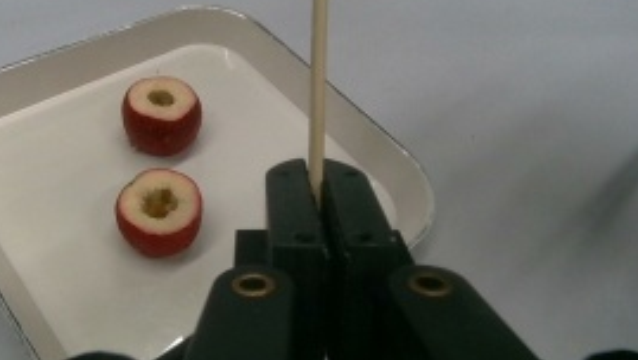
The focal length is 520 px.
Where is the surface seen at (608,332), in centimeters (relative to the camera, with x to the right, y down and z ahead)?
(10.8, 5.8, 20.7)

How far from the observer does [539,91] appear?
29.4 centimetres

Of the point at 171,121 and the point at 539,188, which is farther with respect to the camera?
the point at 539,188

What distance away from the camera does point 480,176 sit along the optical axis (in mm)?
243

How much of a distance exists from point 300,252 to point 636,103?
0.296 meters

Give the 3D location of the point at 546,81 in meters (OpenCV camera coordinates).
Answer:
(0.125, -0.055, 0.302)

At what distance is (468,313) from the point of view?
0.219 ft

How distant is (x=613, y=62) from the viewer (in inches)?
12.95

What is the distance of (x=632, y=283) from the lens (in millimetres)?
226

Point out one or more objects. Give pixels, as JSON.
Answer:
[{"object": "thin wooden skewer", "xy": [321, 31]}]

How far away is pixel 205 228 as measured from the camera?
18.7cm

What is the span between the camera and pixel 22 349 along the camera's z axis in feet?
0.483

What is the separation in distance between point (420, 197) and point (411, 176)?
0.033 ft

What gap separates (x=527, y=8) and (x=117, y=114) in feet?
0.897

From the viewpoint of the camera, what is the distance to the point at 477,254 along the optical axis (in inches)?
8.45

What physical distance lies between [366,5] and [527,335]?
0.200m

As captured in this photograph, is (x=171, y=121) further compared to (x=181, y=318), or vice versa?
(x=171, y=121)

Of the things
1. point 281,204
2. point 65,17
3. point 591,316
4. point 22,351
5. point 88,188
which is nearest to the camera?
point 281,204
